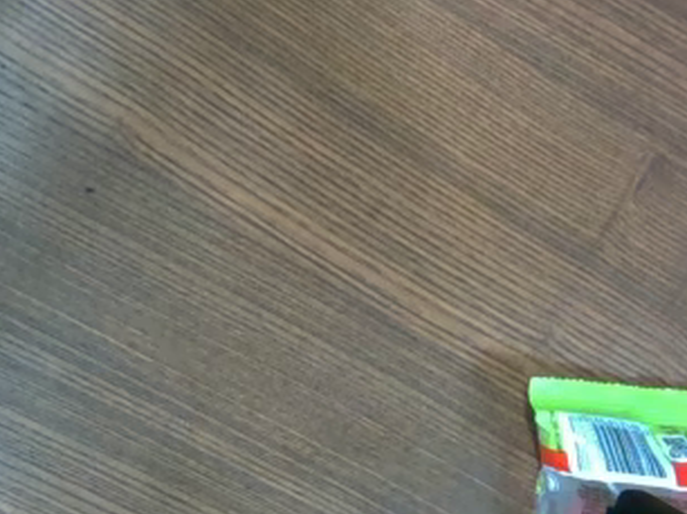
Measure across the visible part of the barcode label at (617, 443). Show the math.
Physical span ~ 2.1 cm
Edges: (614, 482), (620, 421)
Span in pixels = sqrt((620 - 614)**2 + (482 - 421)**2) = 61 px
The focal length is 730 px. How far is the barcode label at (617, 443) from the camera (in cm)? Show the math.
Distance = focal length * physical span / span in pixels = 730 * 2.1 / 61 = 25.1 cm
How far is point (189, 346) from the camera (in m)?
0.244
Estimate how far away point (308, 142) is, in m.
0.249
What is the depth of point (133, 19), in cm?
24.3
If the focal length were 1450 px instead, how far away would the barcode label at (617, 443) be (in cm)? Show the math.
Distance = focal length * physical span / span in pixels = 1450 * 2.1 / 61 = 49.9 cm
